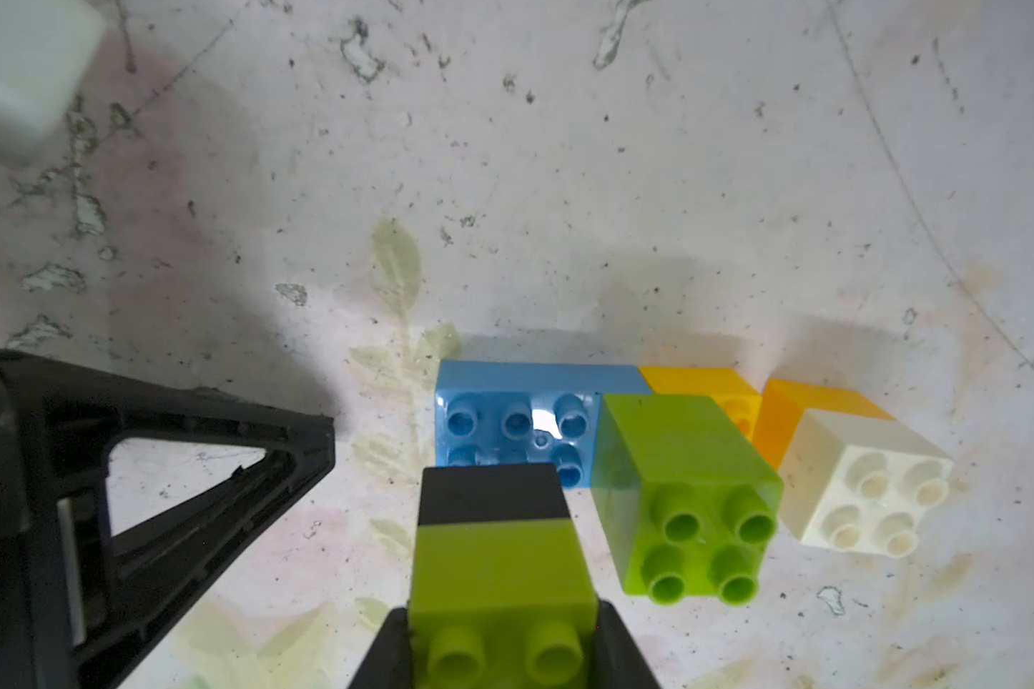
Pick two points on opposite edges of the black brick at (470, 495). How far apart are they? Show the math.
Actual size ≈ 3.1 cm
Opposite edges: (420, 498), (562, 490)
Apparent size = √((562 - 420)² + (498 - 490)²) = 142 px
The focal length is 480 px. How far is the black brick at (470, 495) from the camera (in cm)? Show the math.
Depth = focal length × actual size / apparent size = 480 × 3.1 / 142 = 10.5 cm
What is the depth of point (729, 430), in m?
0.125
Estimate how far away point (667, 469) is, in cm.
11.2
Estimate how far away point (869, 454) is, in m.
0.127
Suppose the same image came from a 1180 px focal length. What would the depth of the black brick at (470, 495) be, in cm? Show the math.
Depth = focal length × actual size / apparent size = 1180 × 3.1 / 142 = 25.8 cm
